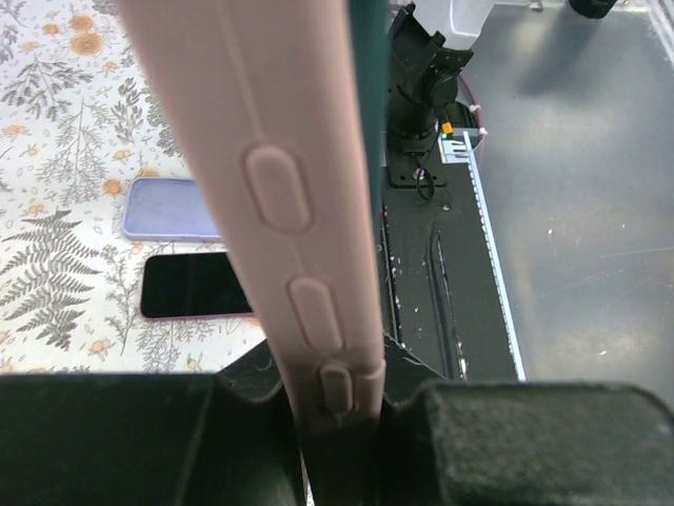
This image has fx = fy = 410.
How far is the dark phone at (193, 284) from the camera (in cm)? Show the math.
True size: about 6.8 cm
Edges: (192, 254), (196, 316)
Size in pixels = sqrt((196 - 192)^2 + (316 - 254)^2) = 62 px
Distance = focal length * true size / size in pixels = 410 * 6.8 / 62 = 45.0 cm
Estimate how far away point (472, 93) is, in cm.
57.9
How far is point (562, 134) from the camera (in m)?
0.571
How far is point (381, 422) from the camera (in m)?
0.067
